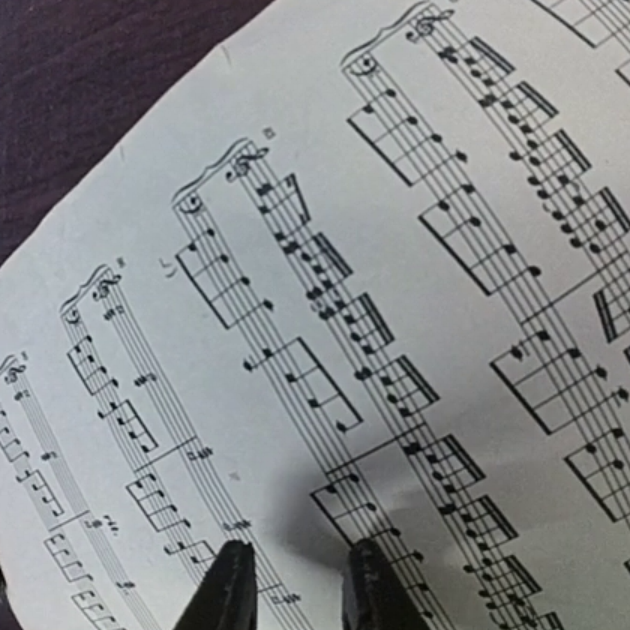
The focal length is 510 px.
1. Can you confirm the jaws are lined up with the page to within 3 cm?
no
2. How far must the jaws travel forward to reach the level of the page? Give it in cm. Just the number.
2.0
